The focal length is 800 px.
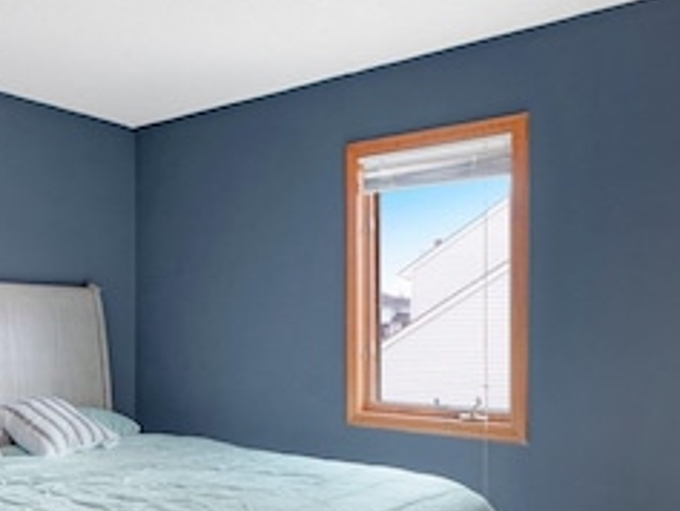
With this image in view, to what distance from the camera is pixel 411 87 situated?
12.3 feet

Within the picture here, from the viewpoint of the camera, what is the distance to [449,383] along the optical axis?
142 inches

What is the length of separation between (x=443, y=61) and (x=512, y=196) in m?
0.69

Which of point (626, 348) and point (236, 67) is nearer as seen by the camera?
point (626, 348)

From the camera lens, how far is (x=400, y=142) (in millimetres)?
3733

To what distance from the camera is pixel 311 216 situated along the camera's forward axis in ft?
13.0

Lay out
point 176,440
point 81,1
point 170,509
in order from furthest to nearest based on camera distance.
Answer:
1. point 176,440
2. point 81,1
3. point 170,509

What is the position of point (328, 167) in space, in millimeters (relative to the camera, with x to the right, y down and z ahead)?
(-85, -404, 3945)

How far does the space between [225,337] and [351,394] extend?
2.75ft

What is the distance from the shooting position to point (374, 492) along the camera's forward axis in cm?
256

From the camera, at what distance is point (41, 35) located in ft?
10.7

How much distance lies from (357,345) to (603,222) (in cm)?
118

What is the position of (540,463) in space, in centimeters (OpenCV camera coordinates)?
(77, 84, 329)

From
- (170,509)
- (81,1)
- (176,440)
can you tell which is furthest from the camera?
(176,440)

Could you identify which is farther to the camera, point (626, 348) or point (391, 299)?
point (391, 299)

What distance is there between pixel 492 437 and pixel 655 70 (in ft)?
4.96

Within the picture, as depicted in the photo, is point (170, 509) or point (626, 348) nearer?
point (170, 509)

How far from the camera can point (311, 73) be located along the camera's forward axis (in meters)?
3.91

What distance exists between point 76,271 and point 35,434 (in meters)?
1.32

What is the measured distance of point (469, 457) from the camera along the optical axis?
3.45 meters

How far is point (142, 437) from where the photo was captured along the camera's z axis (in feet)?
12.0

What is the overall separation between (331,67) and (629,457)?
2088 millimetres

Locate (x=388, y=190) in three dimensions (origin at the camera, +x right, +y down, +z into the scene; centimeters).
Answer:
(19, -28, 381)
